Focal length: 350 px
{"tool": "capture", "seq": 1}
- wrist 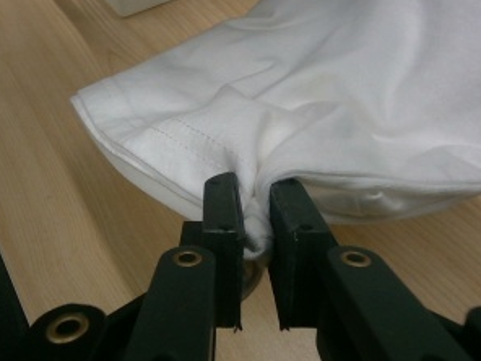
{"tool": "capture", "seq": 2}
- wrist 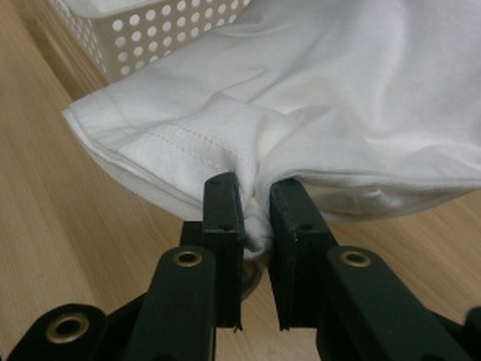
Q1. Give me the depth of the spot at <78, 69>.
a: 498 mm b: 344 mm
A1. b

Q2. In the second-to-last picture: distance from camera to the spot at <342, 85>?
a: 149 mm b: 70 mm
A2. a

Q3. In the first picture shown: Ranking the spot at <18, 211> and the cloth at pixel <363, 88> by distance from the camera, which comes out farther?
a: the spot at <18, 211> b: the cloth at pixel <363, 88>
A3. a

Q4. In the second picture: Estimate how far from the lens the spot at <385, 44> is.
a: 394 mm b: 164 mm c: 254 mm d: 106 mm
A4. b

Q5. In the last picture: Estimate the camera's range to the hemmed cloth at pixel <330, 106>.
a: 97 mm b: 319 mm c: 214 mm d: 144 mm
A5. d

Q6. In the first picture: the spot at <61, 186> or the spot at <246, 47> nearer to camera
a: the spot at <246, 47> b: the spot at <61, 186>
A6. a

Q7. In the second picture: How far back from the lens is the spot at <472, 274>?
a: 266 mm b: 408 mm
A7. a

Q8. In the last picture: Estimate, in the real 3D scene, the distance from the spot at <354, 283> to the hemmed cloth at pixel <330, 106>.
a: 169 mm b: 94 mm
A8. b

